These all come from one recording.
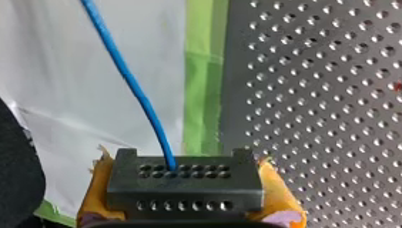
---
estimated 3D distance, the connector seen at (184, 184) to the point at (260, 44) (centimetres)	30
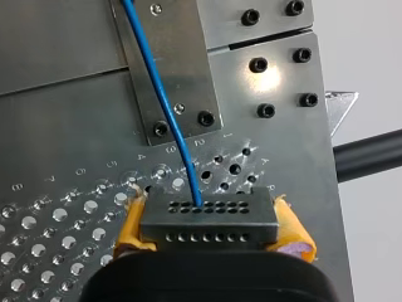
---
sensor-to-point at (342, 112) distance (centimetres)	28
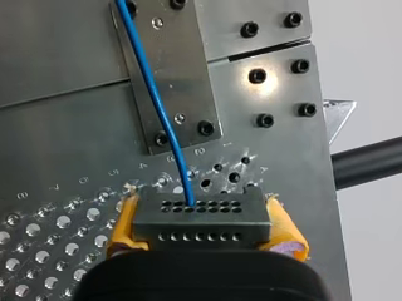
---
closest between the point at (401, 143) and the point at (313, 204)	point at (313, 204)
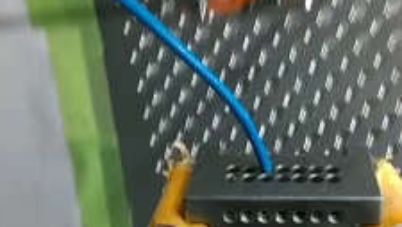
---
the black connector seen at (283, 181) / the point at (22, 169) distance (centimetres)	35
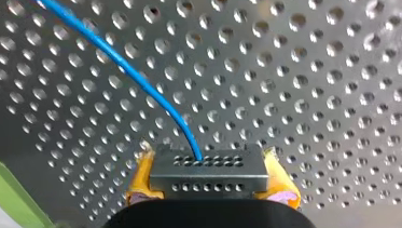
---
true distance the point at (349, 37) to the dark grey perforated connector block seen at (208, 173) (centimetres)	13
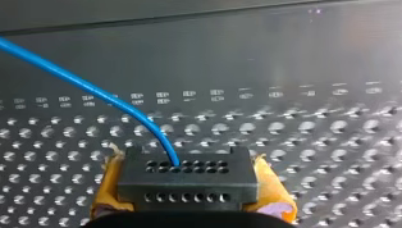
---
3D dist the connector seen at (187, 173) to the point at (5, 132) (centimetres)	25
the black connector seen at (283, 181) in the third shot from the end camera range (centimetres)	12
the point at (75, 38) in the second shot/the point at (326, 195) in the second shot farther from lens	point at (326, 195) in the second shot
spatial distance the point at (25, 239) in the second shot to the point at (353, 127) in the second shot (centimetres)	26
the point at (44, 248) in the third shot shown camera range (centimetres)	25
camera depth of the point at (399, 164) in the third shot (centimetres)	31
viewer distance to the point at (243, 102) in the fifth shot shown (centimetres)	22
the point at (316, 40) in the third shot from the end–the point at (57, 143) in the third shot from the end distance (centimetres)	21
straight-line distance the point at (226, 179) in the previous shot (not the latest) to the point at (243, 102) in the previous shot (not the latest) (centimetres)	12
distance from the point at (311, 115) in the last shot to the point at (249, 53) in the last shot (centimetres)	6
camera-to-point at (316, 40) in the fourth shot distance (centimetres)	32
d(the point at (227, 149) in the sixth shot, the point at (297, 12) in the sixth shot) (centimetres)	10
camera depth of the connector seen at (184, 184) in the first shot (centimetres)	11
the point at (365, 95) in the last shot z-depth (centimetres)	25
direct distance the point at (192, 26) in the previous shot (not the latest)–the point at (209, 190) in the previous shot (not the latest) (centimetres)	11
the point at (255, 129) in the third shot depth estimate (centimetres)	26
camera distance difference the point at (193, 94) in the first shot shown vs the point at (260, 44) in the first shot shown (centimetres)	6
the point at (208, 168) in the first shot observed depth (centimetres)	12
